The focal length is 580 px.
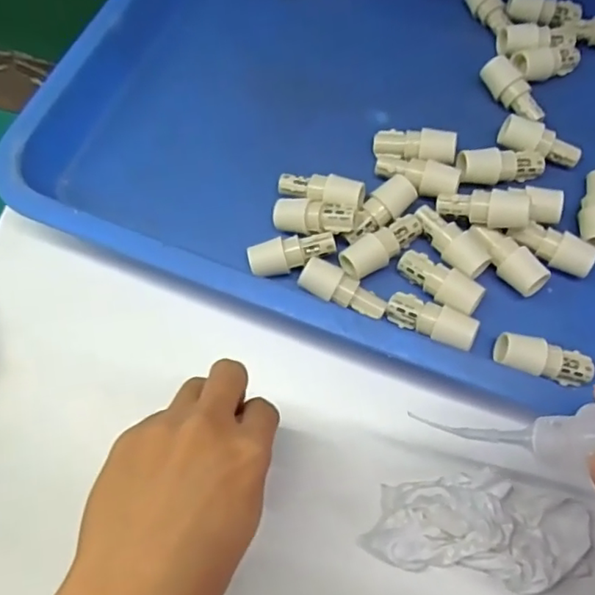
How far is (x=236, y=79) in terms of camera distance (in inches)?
17.74

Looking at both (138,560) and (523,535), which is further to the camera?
(523,535)

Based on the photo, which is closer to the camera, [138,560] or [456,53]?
[138,560]

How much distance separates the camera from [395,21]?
45.3 centimetres

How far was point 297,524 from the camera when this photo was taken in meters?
0.332

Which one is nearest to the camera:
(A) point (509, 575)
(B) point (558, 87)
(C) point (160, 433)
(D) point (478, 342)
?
(C) point (160, 433)

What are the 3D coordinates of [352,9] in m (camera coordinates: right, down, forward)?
(0.044, -0.231, 0.464)

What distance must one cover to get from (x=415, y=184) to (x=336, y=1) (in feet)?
0.653

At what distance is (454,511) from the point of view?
0.311 metres

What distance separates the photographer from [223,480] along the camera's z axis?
23.0 centimetres

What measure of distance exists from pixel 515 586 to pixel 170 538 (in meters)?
0.193

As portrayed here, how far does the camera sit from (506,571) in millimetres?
304

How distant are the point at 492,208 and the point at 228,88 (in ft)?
0.742

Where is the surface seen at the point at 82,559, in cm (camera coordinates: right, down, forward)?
(-8.1, 9.8, 22.0)

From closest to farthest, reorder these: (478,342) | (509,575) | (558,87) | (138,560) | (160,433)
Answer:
(138,560)
(160,433)
(509,575)
(478,342)
(558,87)

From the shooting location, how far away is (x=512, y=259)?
13.60 inches

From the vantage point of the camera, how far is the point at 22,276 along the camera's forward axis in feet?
1.278

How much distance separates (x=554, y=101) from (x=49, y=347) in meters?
0.392

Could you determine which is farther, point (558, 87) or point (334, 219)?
point (558, 87)

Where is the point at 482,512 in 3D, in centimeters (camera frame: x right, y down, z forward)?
(9.9, 11.5, 30.8)

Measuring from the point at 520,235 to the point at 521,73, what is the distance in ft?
0.399

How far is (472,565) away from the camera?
1.020 ft

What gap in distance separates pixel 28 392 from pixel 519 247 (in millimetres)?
319
